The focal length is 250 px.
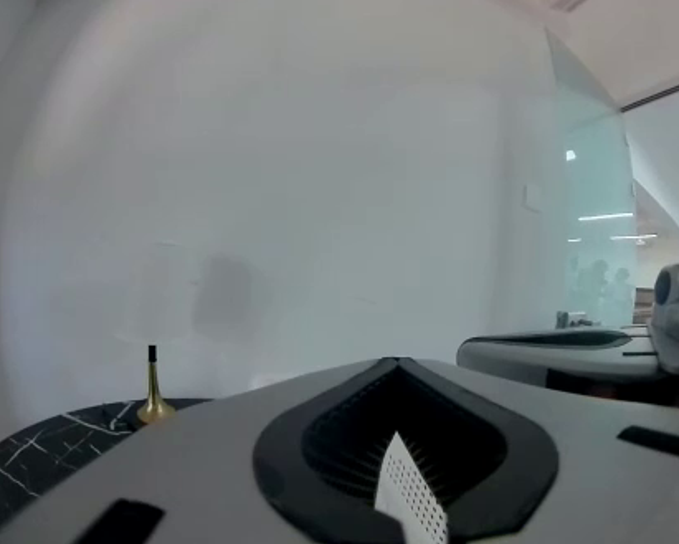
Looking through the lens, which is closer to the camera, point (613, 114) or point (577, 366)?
point (577, 366)

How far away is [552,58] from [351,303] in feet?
4.21

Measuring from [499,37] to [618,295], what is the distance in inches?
53.20

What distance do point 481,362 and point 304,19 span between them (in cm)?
94.6

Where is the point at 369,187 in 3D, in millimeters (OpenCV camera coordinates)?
(74, -220, 624)

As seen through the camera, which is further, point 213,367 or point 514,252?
point 514,252

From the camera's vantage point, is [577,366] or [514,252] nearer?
[577,366]

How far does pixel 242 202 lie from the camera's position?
58.6 cm

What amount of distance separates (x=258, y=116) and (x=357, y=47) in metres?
0.38

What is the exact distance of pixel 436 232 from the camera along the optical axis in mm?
660

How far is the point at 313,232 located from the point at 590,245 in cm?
104.8

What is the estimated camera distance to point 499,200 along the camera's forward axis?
26.94 inches

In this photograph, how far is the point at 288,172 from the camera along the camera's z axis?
594 millimetres

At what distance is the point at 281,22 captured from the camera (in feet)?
1.77

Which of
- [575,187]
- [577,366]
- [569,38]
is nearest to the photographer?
[577,366]

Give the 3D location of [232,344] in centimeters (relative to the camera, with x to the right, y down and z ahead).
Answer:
(-26.4, 18.0, 61.1)

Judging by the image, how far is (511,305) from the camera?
721mm

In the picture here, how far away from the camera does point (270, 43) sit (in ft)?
1.79

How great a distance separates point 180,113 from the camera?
0.54 meters

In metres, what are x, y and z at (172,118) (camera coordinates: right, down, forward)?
(-0.455, -0.374, 0.539)

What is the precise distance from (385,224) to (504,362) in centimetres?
56.3

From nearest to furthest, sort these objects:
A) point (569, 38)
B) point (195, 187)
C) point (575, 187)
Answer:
point (195, 187) → point (575, 187) → point (569, 38)

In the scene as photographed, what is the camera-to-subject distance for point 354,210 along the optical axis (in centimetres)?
62.4
